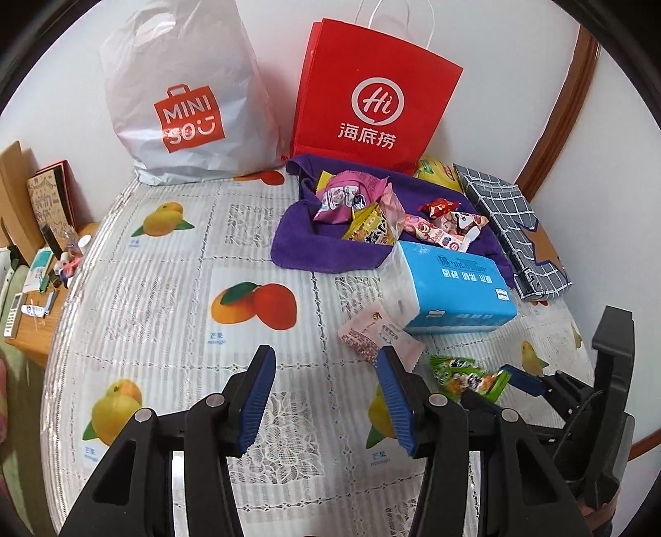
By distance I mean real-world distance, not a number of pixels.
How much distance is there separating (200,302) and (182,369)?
0.07 meters

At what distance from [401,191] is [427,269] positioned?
0.25 m

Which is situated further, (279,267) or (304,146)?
(304,146)

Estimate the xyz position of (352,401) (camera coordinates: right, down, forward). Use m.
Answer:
(0.022, 0.097, 0.201)

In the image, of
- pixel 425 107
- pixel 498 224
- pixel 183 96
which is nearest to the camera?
pixel 183 96

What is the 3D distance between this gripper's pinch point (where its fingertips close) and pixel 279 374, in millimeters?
90

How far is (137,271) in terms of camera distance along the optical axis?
22.3 centimetres

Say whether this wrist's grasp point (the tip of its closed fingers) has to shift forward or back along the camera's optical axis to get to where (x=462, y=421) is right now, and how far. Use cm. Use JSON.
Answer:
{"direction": "back", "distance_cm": 6.8}

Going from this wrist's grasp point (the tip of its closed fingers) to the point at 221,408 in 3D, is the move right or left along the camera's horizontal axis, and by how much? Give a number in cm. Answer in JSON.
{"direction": "left", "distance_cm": 3.3}

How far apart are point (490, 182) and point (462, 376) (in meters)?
0.52

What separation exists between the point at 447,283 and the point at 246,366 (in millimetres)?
199

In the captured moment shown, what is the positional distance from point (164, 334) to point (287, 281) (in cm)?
13.4

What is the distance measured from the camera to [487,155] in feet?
1.68

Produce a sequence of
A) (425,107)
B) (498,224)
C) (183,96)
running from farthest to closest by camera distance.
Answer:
(498,224) > (425,107) > (183,96)

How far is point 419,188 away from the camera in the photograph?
425mm

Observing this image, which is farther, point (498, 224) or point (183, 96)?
point (498, 224)

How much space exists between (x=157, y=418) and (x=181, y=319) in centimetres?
16.4

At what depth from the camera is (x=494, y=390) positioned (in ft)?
0.56

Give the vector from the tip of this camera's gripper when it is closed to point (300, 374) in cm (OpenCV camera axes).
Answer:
(-2.1, 3.9, 7.6)

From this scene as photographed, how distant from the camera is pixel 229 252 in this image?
0.27 m

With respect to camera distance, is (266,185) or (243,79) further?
(266,185)

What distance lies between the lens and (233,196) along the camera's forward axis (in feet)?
1.06

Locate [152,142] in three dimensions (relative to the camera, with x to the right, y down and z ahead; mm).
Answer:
(-244, -203, 251)

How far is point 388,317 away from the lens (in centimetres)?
23.9

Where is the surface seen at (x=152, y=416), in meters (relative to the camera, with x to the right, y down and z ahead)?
(-0.057, 0.043, 0.061)

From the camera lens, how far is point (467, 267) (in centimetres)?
25.1

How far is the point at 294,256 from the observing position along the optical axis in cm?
26.3
